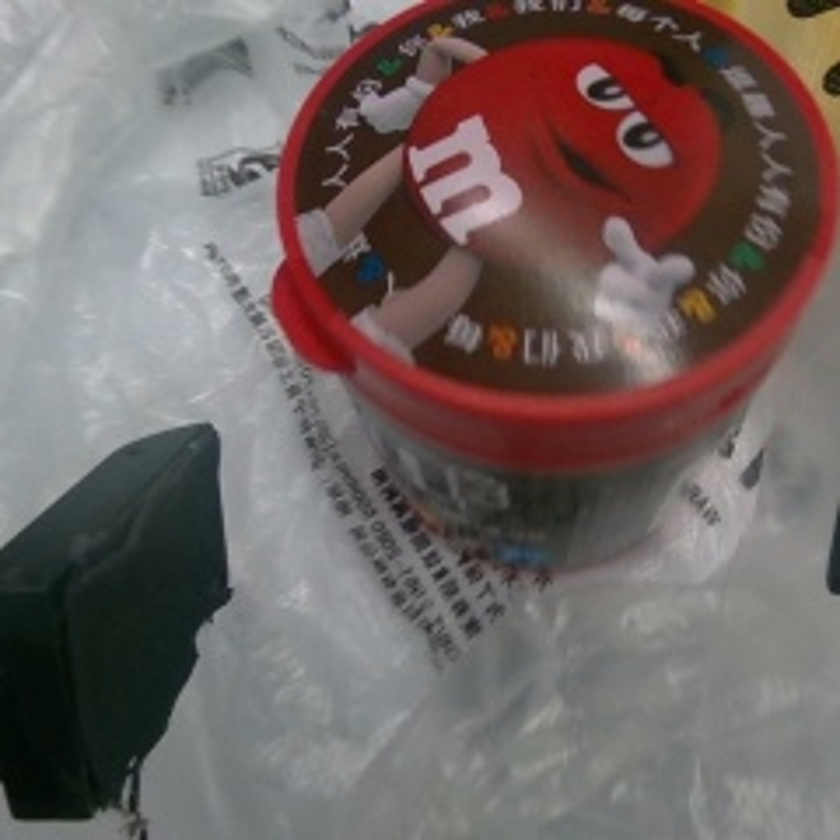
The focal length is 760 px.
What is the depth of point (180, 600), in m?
0.082
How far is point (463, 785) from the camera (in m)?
0.098
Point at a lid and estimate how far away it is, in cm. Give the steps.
Position in the image: (561, 180)
Endpoints: (285, 232), (831, 232)
Size in pixels = 831 - 285 = 546 px
Physical size: about 5.9 cm
Distance = focal length * physical size / size in pixels = 760 * 5.9 / 546 = 8.2 cm
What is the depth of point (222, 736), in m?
0.123
